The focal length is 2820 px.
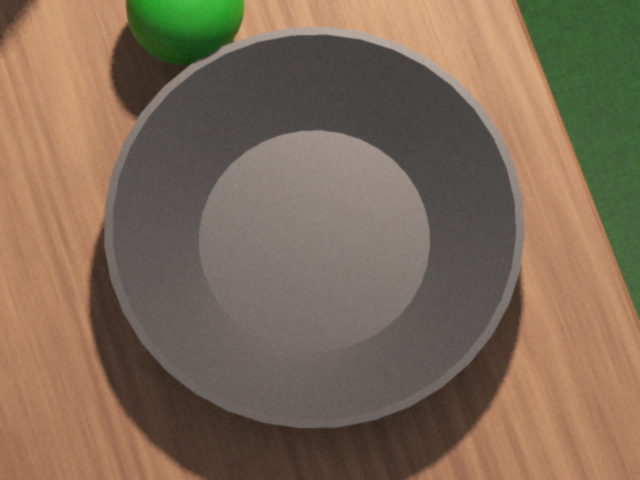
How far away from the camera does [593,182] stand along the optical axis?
1844 mm

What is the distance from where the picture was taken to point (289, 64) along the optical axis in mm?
1013

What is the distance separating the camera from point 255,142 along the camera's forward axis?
1.02 meters

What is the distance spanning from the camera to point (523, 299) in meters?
1.00

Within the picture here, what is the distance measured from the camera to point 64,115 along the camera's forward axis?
102.6 cm

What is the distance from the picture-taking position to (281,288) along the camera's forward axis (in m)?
1.00

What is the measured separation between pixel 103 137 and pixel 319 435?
5.35 inches

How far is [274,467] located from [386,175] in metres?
0.11

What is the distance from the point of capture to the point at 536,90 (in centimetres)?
102.8

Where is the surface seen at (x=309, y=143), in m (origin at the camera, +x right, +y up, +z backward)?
(-0.004, 0.035, -1.018)

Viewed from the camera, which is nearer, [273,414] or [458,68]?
[273,414]

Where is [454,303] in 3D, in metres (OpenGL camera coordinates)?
(0.047, -0.022, -0.991)

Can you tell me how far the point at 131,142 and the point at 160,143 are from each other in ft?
0.04

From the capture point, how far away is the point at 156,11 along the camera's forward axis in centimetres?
99.6

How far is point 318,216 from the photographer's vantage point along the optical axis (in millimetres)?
1010

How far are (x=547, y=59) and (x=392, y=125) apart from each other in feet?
2.84

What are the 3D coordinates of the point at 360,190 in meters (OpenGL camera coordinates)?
(0.015, 0.018, -1.013)

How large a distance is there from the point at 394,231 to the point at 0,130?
0.487 ft
